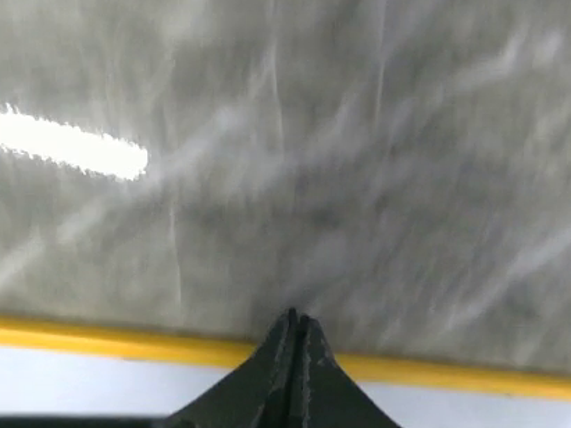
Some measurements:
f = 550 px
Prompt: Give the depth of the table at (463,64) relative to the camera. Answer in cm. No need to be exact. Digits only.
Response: 12

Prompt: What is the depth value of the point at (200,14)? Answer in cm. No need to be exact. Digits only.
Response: 11

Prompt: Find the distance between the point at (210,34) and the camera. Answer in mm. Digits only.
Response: 116

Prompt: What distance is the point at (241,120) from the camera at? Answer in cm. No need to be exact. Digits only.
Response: 12

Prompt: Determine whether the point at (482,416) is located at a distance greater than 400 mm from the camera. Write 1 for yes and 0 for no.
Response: 0

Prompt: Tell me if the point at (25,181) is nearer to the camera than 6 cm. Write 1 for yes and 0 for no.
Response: 0

